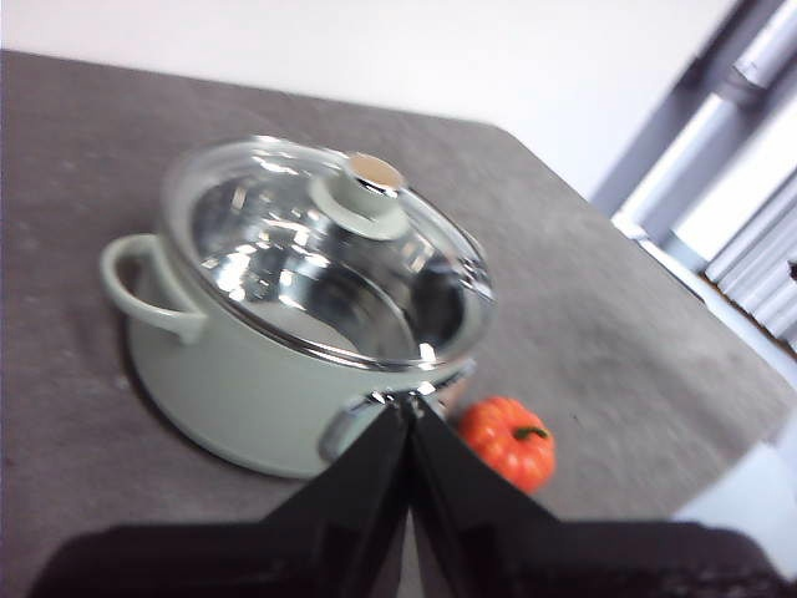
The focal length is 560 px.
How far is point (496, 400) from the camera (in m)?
0.487
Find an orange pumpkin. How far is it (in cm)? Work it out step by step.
Pixel: (511, 439)
Edges: (475, 403), (549, 477)
Size in pixels = sqrt((549 - 475)**2 + (477 - 403)**2) = 105 px
True size ~ 8.2 cm
Distance = focal length * true size / size in pixels = 560 * 8.2 / 105 = 43.7 cm
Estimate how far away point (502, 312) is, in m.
0.686
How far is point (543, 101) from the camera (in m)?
1.306
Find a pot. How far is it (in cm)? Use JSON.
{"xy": [303, 295], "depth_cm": 51.3}
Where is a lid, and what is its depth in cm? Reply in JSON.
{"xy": [308, 252], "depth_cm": 48.7}
